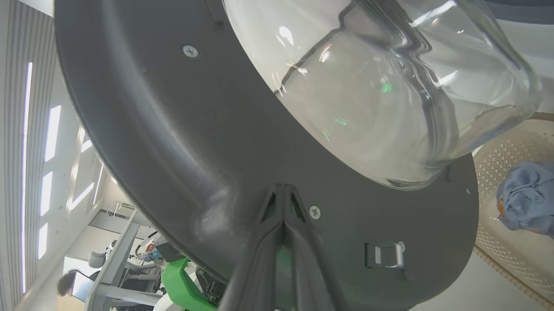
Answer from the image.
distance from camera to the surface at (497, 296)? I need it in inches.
~14.1 in
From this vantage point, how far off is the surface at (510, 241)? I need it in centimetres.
~36.9 cm
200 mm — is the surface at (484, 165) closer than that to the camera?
no
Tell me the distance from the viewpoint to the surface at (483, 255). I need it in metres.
~0.399 m
